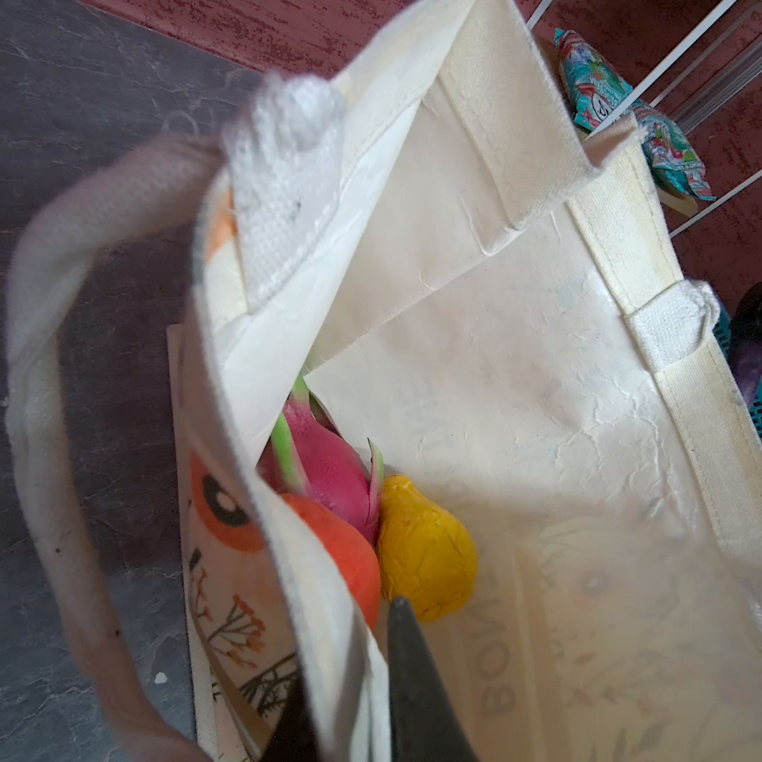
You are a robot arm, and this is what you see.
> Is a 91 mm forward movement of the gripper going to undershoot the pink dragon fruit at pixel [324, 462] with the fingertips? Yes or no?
Yes
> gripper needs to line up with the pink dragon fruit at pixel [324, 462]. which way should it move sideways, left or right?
Left
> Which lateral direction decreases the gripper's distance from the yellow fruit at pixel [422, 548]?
Right
